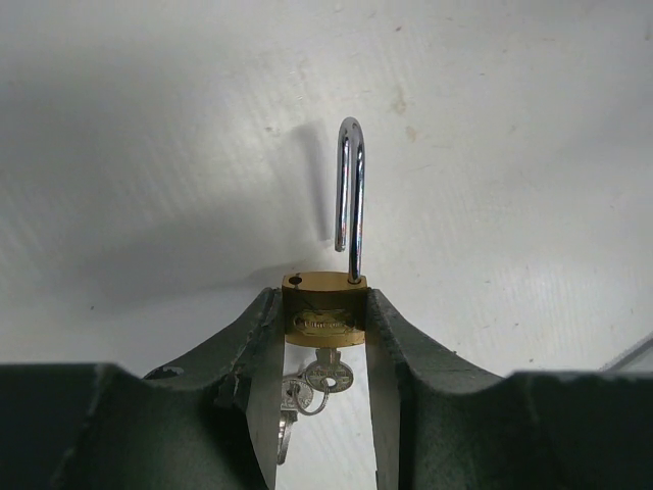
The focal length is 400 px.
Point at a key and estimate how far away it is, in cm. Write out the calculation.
Location: (328, 370)
Endpoints: (309, 384), (341, 362)
Span in pixels = √((341 − 309)² + (384 − 362)²) = 39 px
True span ≈ 1.4 cm
Depth = focal length × true span ÷ span in pixels = 400 × 1.4 ÷ 39 = 14.4 cm
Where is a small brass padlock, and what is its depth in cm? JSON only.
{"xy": [324, 303], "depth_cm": 13.4}
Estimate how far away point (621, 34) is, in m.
0.195
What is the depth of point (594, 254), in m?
0.226
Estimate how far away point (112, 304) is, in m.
0.142
